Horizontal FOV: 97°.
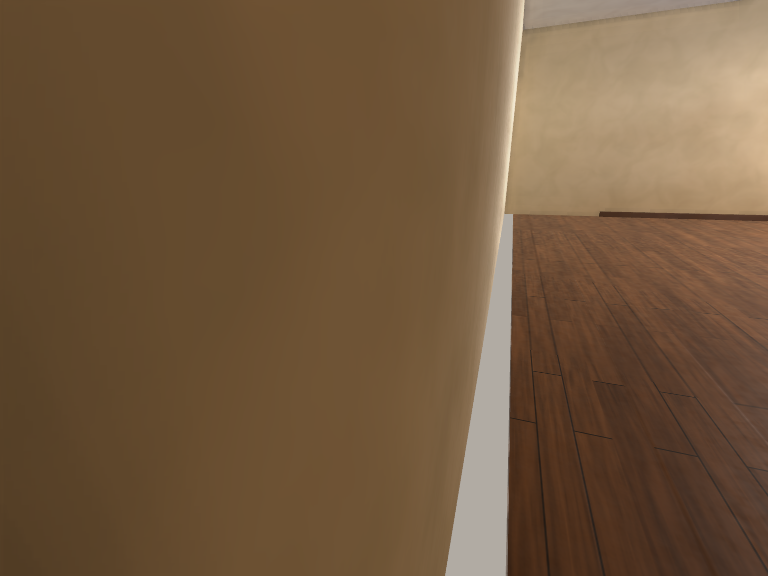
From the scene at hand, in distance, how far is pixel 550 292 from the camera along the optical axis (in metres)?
2.60

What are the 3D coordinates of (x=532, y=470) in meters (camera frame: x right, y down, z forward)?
(0.503, 0.618, 1.155)

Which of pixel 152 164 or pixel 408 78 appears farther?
pixel 408 78

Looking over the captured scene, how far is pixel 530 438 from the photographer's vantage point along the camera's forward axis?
128.4cm

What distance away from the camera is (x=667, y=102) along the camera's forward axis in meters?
4.76

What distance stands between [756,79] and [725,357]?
5.07 meters

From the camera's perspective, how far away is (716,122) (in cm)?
466.9

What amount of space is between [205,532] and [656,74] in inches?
263.55

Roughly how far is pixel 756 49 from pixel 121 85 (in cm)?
704.1

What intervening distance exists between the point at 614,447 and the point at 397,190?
4.828 feet

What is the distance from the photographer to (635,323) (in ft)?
6.91

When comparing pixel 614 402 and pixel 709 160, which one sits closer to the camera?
pixel 614 402

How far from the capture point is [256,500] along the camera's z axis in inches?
3.92

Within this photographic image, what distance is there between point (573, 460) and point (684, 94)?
589.7 cm

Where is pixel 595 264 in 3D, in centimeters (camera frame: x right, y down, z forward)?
(199.1, -22.1, 321.0)

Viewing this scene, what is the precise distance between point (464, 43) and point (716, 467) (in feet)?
5.11

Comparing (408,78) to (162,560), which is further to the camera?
(408,78)

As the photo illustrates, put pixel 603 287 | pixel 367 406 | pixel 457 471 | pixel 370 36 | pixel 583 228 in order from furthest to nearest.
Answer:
1. pixel 583 228
2. pixel 603 287
3. pixel 457 471
4. pixel 367 406
5. pixel 370 36

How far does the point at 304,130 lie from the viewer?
0.341 feet

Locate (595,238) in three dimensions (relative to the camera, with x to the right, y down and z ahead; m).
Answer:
(2.575, -0.603, 4.151)

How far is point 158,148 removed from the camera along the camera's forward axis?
6.2 cm

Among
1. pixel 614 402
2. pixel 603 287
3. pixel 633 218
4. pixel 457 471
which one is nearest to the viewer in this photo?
pixel 457 471

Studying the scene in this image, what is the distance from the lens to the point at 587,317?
2199mm
